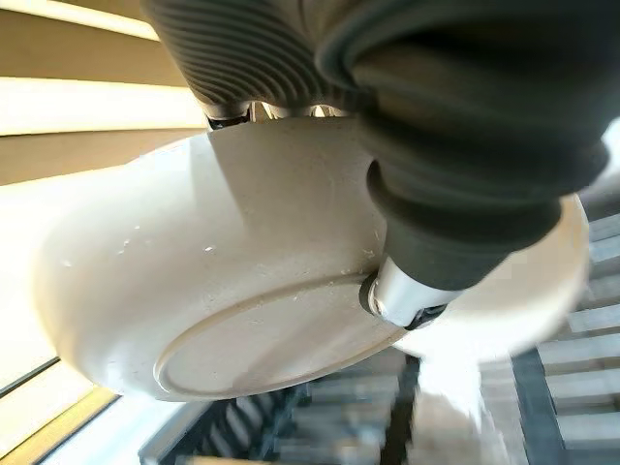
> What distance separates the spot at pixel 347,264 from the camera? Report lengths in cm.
9.6 cm
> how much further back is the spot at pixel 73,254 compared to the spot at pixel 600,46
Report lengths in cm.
5.6 cm
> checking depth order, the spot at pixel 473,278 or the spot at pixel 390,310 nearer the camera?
the spot at pixel 473,278
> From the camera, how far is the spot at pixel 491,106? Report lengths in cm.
4.6 cm
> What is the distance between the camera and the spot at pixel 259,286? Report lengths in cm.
9.4 cm
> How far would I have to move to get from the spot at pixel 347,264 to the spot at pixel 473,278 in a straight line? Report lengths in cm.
3.5 cm
